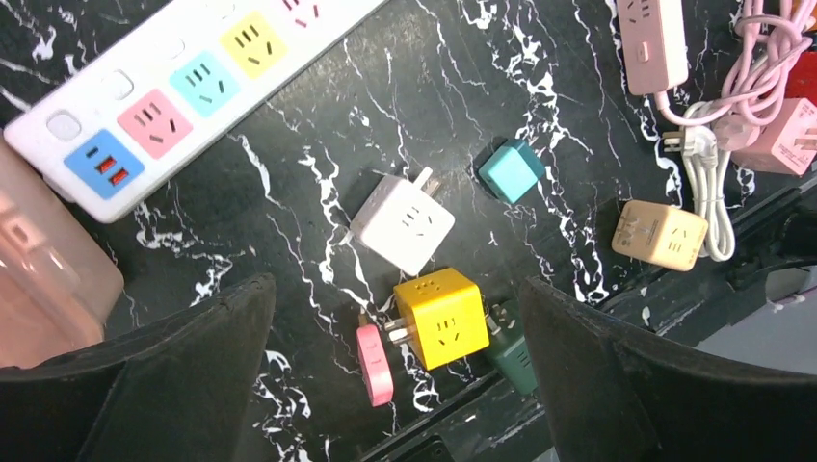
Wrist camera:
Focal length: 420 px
**Would the socket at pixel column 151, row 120 turn out too wide for fingers spreading to 8 cm? Answer yes or no.**
no

**For moving the pink plug at pixel column 370, row 344 to the socket, state the direction in the image: up or down.**
up

**Is the teal plug at pixel column 512, row 170 narrow enough to fit in the gripper, which opens to 7 cm? Answer yes or no.**
yes

**The pink plug at pixel column 370, row 344 is where the teal plug at pixel column 512, row 170 has to end up. Which way does it move, left or right?**
left

